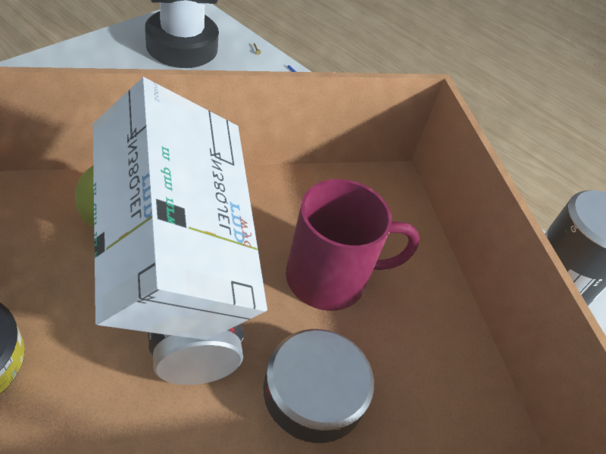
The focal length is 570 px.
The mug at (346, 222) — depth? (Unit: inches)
21.4
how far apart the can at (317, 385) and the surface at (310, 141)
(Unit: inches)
11.2
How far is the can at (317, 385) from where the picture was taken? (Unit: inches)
17.2
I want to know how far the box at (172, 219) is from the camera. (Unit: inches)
13.7
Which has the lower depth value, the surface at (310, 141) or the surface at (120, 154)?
surface at (120, 154)
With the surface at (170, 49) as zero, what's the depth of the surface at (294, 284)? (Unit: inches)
-7.4
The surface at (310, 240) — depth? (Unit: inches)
18.5
